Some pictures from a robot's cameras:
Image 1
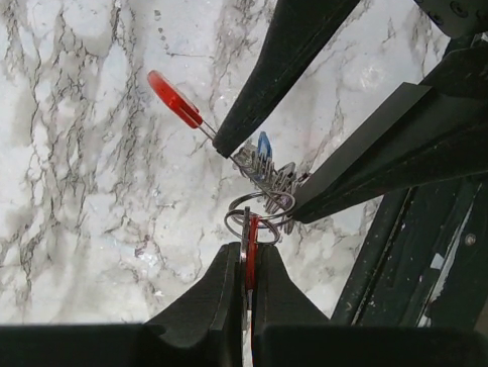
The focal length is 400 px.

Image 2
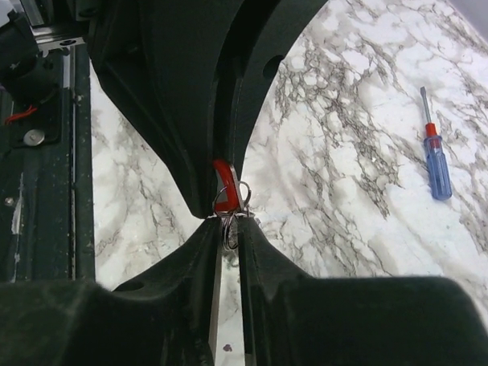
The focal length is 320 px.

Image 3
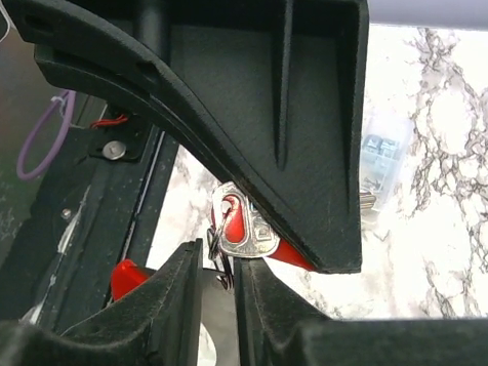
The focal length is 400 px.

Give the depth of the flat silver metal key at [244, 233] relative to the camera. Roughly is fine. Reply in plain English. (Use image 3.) From where the picture was taken, the flat silver metal key at [244, 233] is about 12cm away.
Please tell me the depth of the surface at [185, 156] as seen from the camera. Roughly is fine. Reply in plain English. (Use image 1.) Looking through the camera, the surface at [185, 156] is about 39cm away.
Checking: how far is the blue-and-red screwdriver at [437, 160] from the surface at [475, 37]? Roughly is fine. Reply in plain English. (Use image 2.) Measured point to point, the blue-and-red screwdriver at [437, 160] and the surface at [475, 37] are 32cm apart.
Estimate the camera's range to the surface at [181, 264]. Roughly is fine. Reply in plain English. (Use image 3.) Along the camera's viewing axis, the surface at [181, 264] is 12cm out.
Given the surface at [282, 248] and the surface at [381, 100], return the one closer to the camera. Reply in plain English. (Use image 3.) Of the surface at [282, 248] and the surface at [381, 100], the lower depth value goes to the surface at [282, 248].
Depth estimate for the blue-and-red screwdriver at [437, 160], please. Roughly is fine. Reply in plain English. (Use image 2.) The depth of the blue-and-red screwdriver at [437, 160] is 44cm.
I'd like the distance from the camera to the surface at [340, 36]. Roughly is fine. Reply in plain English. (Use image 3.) The surface at [340, 36] sits 13cm from the camera.
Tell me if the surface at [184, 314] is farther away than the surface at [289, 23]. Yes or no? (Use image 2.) no
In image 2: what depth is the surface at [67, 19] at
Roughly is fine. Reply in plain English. The surface at [67, 19] appears at a camera distance of 11cm.
